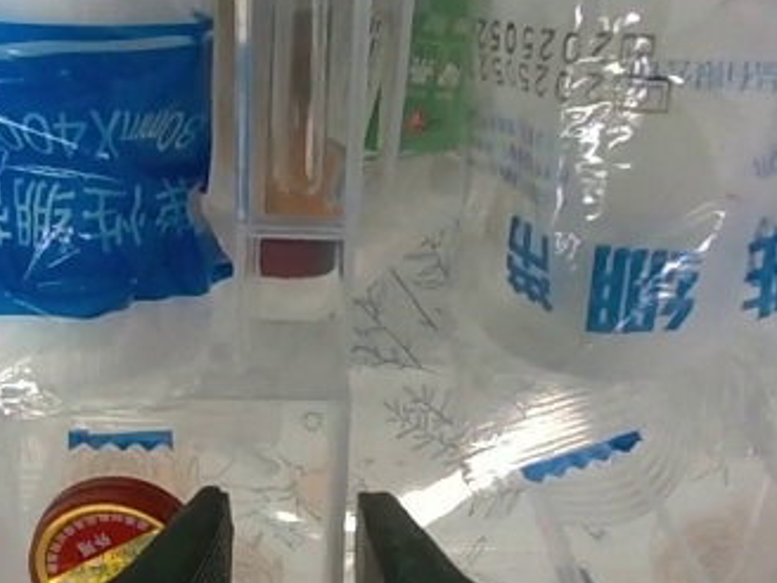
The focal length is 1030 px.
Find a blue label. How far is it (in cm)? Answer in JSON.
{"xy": [69, 114], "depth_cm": 10.2}
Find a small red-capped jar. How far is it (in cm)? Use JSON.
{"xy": [110, 513], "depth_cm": 15.0}
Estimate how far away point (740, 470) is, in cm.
27.3
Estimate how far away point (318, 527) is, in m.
0.28
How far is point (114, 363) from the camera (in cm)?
11.3
